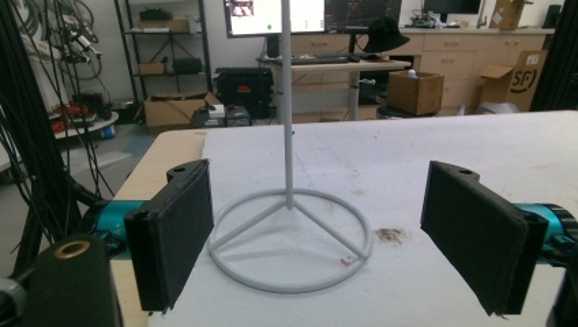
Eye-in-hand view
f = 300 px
In the real scene, pixel column 239, row 160 and pixel column 342, row 123 are separated by 24cm, point to point.
Checking pixel column 220, row 134 against pixel column 34, row 66, the one with less depth is pixel column 220, row 134.
Of the two, pixel column 548, row 176 and pixel column 104, row 37, the one nearest the camera is pixel column 548, row 176.
The camera's distance to pixel column 239, row 160 comes out to 41cm.
The estimated depth of pixel column 342, row 123 from the camera is 57cm.
